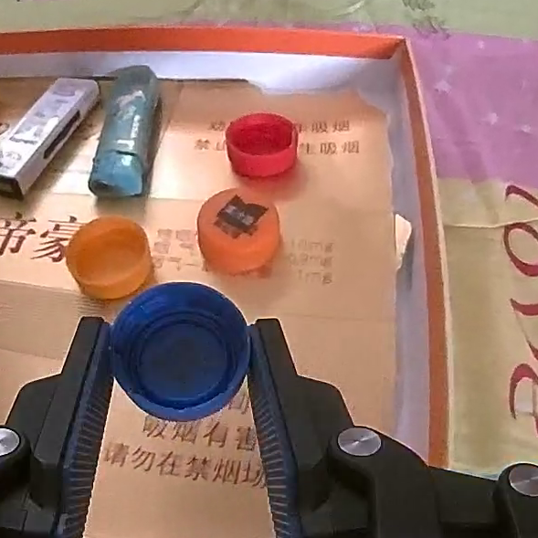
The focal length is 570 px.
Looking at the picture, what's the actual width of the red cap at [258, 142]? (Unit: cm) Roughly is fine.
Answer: 3 centimeters
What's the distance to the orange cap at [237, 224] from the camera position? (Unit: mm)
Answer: 200 millimeters
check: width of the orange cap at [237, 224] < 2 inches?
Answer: yes
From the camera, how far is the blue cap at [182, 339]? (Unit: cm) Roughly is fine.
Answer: 12 centimeters
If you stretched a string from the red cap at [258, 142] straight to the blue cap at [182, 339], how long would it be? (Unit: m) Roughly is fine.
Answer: 0.13 meters
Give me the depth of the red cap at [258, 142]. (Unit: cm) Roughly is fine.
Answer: 24 centimeters
